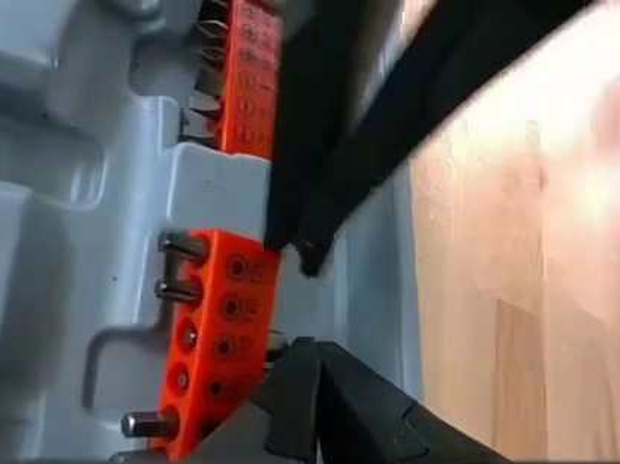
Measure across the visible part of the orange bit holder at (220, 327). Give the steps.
Physical span ≈ 1.9 cm
Opposite edges: (171, 341), (265, 356)
Span in the image = √((265 − 171)² + (356 − 341)²) = 95 px
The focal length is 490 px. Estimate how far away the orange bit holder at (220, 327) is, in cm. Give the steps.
Depth = focal length × physical span / span in the image = 490 × 1.9 / 95 = 9.8 cm
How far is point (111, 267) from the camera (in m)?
0.103
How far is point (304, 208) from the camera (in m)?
0.085
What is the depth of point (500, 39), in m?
0.062
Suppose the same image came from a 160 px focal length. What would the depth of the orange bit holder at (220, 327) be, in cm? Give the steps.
Depth = focal length × physical span / span in the image = 160 × 1.9 / 95 = 3.2 cm
